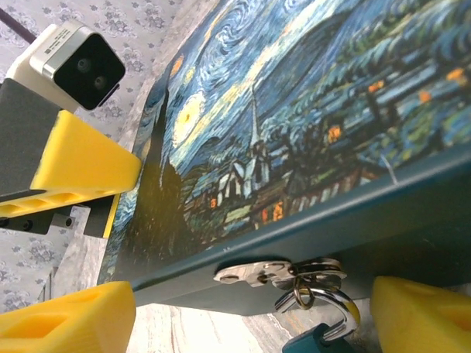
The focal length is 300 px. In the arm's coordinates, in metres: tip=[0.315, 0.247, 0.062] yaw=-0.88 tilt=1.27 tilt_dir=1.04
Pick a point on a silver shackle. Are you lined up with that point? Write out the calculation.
Silver shackle: pixel (345, 309)
Going straight down, the gripper lands at: (252, 293)
Offset right in the image ≈ 0.023 m
Offset up in the image ≈ -0.008 m
Image right, in the arm's axes = (cos(yaw), sin(yaw)) = (cos(-0.88), sin(-0.88)) = (0.637, -0.771)
Image up, in the arm's axes = (-sin(yaw), cos(yaw)) = (0.771, 0.637)
Move = offset right × image right + offset up × image up = 0.023 × (0.637, -0.771) + (-0.008) × (0.771, 0.637) = (0.008, -0.023) m
New position = tip + move = (0.315, 0.247) + (0.008, -0.023) = (0.323, 0.224) m
Length of the move = √(0.008² + (-0.023)²) = 0.024 m
Lined up (within 0.02 m)? 0.024 ≥ 0.02, so no
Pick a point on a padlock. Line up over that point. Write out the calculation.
Padlock: pixel (314, 351)
Going straight down, the gripper lands at: (252, 293)
Offset right in the image ≈ 0.003 m
Offset up in the image ≈ -0.014 m
Image right, in the arm's axes = (cos(yaw), sin(yaw)) = (cos(-0.88), sin(-0.88)) = (0.637, -0.771)
Image up, in the arm's axes = (-sin(yaw), cos(yaw)) = (0.771, 0.637)
Move = offset right × image right + offset up × image up = 0.003 × (0.637, -0.771) + (-0.014) × (0.771, 0.637) = (-0.009, -0.011) m
New position = tip + move = (0.315, 0.247) + (-0.009, -0.011) = (0.306, 0.236) m
Length of the move = √((-0.009)² + (-0.011)²) = 0.014 m
Lined up before moving (within 0.02 m)? 0.014 < 0.02, so yes
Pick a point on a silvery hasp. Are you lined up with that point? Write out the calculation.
Silvery hasp: pixel (259, 272)
Going straight down, the gripper lands at: (252, 293)
Offset right in the image ≈ 0.022 m
Offset up in the image ≈ -0.004 m
Image right, in the arm's axes = (cos(yaw), sin(yaw)) = (cos(-0.88), sin(-0.88)) = (0.637, -0.771)
Image up, in the arm's axes = (-sin(yaw), cos(yaw)) = (0.771, 0.637)
Move = offset right × image right + offset up × image up = 0.022 × (0.637, -0.771) + (-0.004) × (0.771, 0.637) = (0.011, -0.020) m
New position = tip + move = (0.315, 0.247) + (0.011, -0.020) = (0.326, 0.227) m
Length of the move = √(0.011² + (-0.020)²) = 0.023 m
Lined up (within 0.02 m)? 0.023 ≥ 0.02, so no
